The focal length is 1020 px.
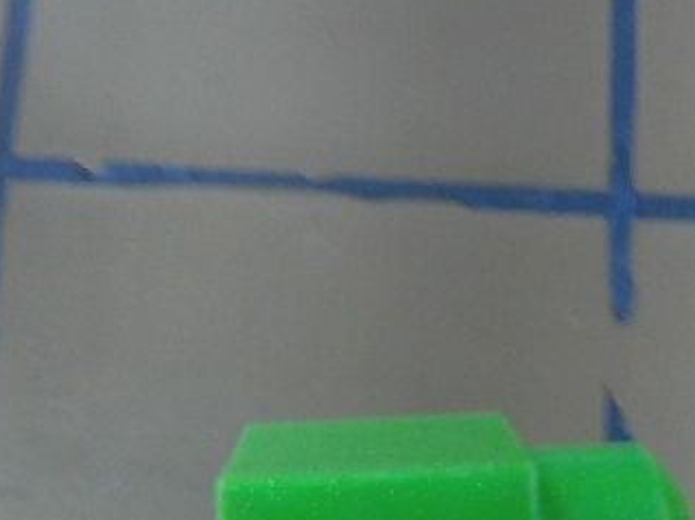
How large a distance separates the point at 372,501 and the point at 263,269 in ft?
0.835

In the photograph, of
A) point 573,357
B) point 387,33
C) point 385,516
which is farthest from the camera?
point 387,33

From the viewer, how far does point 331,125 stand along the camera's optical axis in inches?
15.28

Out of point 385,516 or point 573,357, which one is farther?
point 573,357

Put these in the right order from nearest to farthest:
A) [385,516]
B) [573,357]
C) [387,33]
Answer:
1. [385,516]
2. [573,357]
3. [387,33]

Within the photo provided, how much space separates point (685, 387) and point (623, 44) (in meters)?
0.130

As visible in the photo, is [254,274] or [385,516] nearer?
[385,516]

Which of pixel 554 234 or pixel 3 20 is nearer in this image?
pixel 554 234

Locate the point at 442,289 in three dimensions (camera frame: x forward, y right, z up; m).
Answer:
(0.373, 0.035, -0.011)

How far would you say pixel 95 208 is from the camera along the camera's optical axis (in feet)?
1.289

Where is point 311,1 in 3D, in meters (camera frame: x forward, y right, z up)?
(0.398, -0.014, 0.101)

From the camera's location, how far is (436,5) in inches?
15.44

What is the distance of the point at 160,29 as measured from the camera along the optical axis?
402 mm

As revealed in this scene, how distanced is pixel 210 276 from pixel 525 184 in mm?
122

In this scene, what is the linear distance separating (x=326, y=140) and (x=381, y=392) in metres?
0.097

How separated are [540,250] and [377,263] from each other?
60mm

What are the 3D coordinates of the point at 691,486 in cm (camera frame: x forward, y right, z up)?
(35.0, 12.0, -7.9)

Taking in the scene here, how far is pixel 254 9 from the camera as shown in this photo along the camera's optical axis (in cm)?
40.0

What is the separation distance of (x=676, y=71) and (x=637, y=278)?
81 millimetres

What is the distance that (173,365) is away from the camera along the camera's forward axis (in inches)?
14.93

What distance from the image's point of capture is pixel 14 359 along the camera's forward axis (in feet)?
1.268

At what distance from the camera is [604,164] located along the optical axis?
1.225ft

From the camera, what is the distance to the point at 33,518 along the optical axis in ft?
1.232
